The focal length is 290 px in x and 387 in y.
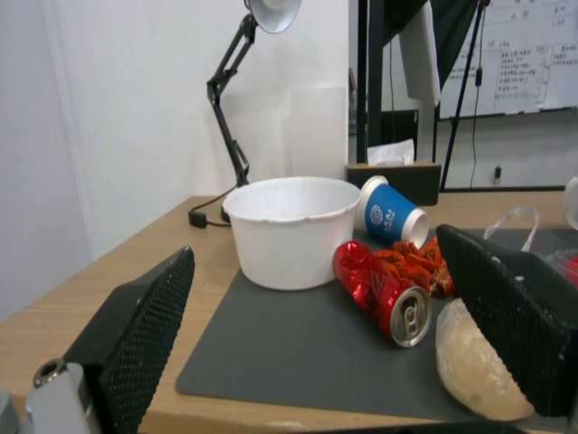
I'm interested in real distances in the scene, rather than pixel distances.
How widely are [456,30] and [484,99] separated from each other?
1417 millimetres

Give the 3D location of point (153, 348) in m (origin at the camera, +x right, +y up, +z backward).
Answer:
(-0.039, -0.028, -0.085)

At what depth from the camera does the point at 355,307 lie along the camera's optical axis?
389 millimetres

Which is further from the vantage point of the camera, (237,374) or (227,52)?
(227,52)

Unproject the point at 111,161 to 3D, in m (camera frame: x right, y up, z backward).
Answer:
(-0.593, 0.144, -0.971)

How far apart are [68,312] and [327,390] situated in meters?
0.397

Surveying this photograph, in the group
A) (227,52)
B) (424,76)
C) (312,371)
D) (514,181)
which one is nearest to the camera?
(312,371)

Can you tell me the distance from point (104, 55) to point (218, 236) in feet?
2.056

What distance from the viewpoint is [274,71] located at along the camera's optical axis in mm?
820

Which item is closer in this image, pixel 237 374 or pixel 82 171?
pixel 237 374

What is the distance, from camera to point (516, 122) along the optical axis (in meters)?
2.512

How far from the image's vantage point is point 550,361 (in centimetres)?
6.8

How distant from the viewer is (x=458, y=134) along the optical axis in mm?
2616

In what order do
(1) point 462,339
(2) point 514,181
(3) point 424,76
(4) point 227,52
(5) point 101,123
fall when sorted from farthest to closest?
(2) point 514,181, (3) point 424,76, (5) point 101,123, (4) point 227,52, (1) point 462,339

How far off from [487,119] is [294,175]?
8.224 ft

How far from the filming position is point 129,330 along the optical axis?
0.074m

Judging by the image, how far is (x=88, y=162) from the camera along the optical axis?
38.74 inches

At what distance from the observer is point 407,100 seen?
2.608m

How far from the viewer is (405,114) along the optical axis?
263.1 cm

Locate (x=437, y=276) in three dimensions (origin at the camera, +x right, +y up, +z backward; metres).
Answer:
(0.203, -0.059, -0.397)

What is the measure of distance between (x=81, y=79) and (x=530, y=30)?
2891mm

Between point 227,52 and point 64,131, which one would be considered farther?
point 64,131

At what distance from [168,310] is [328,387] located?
226mm
